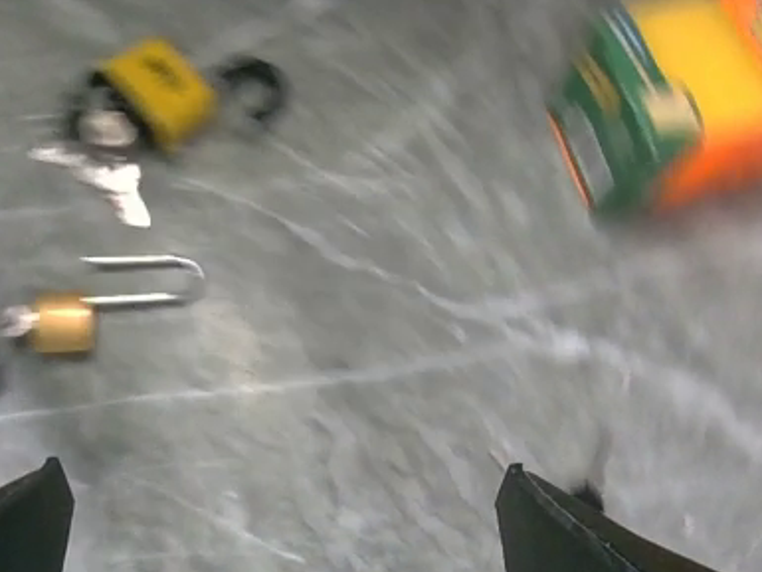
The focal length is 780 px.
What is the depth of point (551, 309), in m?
0.39
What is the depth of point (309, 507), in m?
0.36
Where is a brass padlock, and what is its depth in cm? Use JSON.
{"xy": [149, 82], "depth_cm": 38.0}
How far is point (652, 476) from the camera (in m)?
0.38
